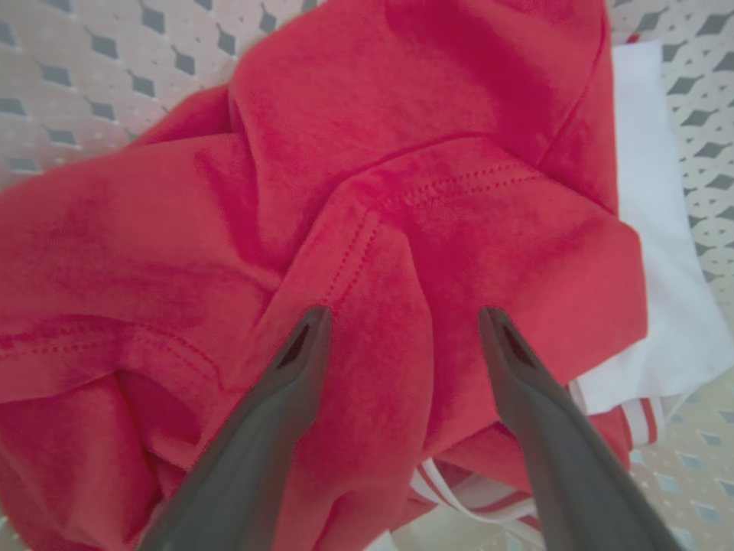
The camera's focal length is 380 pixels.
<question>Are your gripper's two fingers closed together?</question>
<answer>No, there is a wide gap between them.</answer>
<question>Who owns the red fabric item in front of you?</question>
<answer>I can't tell from the photo.</answer>
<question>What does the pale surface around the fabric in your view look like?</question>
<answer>It has a repeating pattern of small diamond-like openings.</answer>
<question>Tell me how far into the scene the clothing at [398, 191] sits, measured from the camera. Answer in a sentence.</question>
<answer>The camera depth at the clothing at [398, 191] is 10.3cm.</answer>
